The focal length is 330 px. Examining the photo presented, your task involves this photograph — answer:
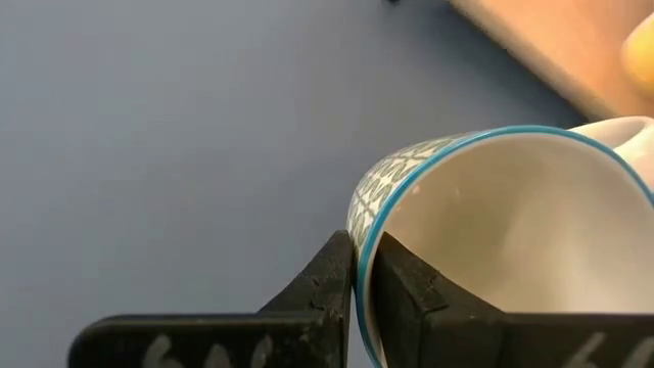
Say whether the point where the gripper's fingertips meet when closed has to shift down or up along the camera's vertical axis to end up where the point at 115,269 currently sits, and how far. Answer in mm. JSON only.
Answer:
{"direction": "down", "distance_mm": 26}

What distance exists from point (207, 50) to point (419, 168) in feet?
0.593

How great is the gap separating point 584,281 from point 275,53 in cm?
20.7

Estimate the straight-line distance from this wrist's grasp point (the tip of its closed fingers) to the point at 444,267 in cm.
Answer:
5.0

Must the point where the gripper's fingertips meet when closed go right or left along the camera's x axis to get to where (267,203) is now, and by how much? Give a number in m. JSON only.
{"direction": "left", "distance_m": 0.050}

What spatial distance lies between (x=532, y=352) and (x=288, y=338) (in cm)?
2.7

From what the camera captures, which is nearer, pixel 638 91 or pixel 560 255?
pixel 560 255

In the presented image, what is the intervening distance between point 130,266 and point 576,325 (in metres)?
0.204

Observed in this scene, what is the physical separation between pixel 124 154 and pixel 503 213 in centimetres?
19.9

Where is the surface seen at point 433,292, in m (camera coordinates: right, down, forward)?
(0.021, 0.021, 0.065)

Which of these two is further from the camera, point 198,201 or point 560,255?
point 198,201

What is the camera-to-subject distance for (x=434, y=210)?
0.445 ft

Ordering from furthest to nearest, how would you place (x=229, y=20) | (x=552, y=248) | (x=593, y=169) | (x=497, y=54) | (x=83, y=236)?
(x=497, y=54), (x=229, y=20), (x=83, y=236), (x=552, y=248), (x=593, y=169)

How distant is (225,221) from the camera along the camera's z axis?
20.0 cm

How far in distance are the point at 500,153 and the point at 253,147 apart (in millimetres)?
144

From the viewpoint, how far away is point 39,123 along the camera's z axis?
18.0 cm

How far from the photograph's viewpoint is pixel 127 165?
0.622ft

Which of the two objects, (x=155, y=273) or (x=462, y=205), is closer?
(x=462, y=205)

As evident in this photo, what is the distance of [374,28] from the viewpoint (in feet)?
0.810

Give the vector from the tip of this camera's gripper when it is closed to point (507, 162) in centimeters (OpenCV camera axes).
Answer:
(5.3, -2.8, 0.8)

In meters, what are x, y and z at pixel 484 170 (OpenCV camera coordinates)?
(0.058, -0.006, 0.124)

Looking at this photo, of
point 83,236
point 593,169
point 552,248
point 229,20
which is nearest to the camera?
point 593,169

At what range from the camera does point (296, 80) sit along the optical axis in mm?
225

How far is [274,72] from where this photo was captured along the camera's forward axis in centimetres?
22.1

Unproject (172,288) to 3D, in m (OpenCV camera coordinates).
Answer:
(-0.090, 0.058, 0.187)

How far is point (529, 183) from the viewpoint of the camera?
0.392 feet

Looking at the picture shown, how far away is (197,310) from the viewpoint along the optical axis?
0.190 meters
